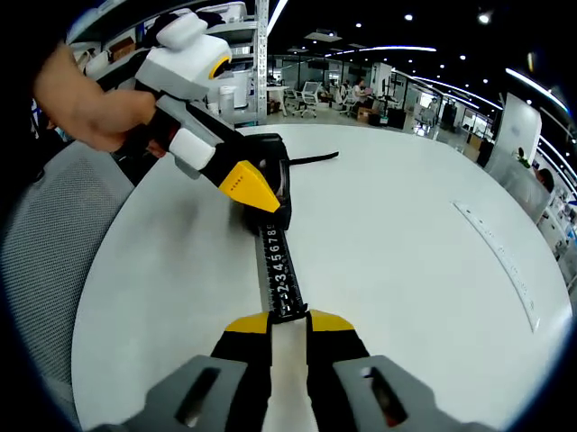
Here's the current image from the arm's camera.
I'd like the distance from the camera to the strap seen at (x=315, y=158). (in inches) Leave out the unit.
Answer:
12.5
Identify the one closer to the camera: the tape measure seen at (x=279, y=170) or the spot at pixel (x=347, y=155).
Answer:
tape measure seen at (x=279, y=170)
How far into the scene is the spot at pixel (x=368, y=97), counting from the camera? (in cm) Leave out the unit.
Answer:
400.8
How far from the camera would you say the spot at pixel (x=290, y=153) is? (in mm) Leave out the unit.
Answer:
344
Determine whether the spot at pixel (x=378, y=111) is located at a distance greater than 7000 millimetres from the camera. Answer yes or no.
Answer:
no
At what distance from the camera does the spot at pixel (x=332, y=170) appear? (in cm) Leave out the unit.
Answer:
29.8
